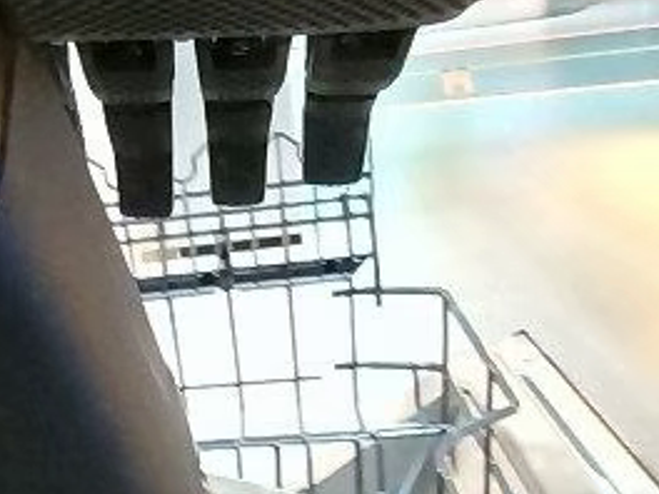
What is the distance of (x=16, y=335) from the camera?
0.175 ft

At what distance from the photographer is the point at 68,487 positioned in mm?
62

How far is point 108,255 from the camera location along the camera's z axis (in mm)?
68

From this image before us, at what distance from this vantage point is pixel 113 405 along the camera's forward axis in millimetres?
64

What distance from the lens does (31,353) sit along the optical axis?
55mm

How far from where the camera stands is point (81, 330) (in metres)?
0.06

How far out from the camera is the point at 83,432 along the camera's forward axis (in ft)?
0.20

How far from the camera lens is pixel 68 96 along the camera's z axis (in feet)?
0.31
